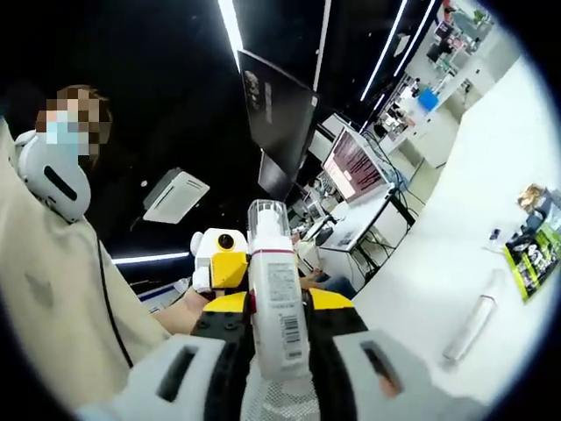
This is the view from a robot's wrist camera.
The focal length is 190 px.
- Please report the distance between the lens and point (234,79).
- about 189.5 cm
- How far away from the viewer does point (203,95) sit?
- about 182.3 cm
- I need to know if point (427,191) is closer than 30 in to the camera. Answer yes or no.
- no
